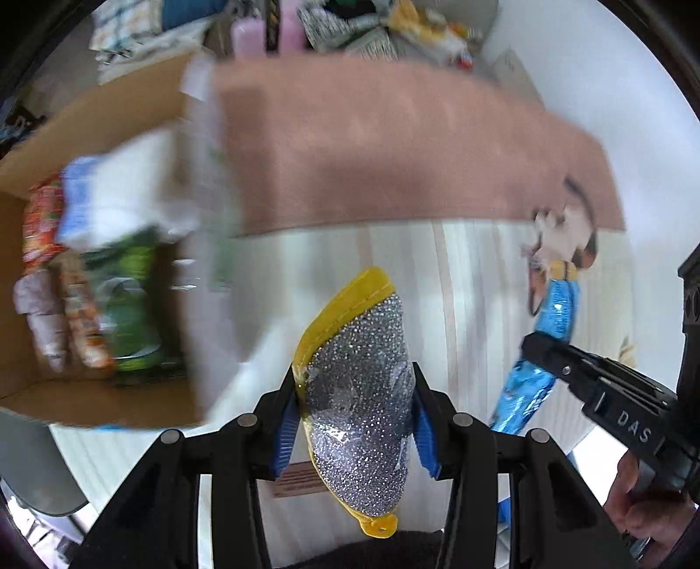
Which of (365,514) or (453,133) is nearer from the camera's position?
(365,514)

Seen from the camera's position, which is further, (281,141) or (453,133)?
(453,133)

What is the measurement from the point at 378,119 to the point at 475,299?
235 millimetres

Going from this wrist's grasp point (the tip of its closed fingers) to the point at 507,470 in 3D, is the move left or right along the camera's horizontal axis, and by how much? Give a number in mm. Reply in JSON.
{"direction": "right", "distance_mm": 48}

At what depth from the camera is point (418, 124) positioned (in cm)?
26.6

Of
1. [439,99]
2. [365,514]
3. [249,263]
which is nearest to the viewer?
[365,514]

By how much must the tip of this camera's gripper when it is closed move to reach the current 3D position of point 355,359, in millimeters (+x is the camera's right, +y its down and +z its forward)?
(1, -13, -38)

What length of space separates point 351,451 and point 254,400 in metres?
0.184

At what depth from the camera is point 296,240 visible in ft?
0.792

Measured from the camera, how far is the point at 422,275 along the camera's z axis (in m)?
0.271

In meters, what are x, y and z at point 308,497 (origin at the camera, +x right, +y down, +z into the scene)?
(-0.052, 0.240, 0.255)

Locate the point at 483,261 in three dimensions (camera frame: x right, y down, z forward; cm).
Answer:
(15.6, -4.3, 28.8)

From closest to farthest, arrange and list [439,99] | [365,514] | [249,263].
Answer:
1. [365,514]
2. [249,263]
3. [439,99]

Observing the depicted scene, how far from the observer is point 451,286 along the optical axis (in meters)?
0.279

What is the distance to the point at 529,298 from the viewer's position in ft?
1.008

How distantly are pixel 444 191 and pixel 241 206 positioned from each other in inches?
8.55

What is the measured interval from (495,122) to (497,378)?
14.33 inches

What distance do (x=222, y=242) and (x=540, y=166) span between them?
18.23 inches

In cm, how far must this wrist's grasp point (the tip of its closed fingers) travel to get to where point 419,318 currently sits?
15.8

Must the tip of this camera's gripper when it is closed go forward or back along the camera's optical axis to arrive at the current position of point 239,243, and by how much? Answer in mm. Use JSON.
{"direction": "forward", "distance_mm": 96}

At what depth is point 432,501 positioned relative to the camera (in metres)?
0.288

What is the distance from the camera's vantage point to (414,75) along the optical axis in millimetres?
264

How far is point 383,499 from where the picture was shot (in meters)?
0.091

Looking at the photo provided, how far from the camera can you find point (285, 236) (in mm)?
238

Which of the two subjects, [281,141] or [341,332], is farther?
[281,141]

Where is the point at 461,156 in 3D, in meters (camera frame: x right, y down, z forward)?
(0.136, -0.175, 0.279)
